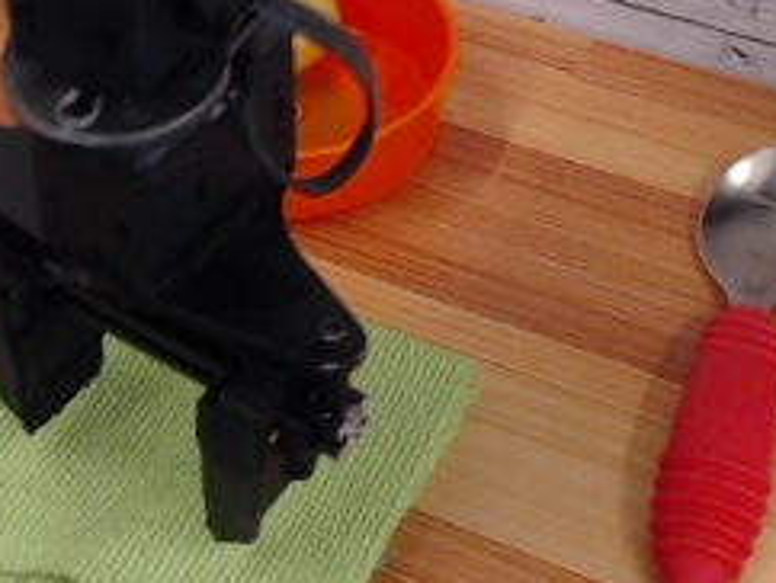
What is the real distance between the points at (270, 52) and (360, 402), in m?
0.07
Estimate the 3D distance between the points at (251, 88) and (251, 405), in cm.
5.8
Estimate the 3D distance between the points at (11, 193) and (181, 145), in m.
0.05
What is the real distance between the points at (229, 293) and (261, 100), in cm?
3.6
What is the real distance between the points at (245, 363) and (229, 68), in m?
0.06
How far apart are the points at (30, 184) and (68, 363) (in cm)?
6.0
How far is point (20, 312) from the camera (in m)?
0.40
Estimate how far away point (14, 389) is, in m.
0.42
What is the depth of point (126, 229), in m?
0.35
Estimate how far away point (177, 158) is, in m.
0.34
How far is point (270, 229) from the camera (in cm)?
36.9
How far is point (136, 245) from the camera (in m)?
0.35
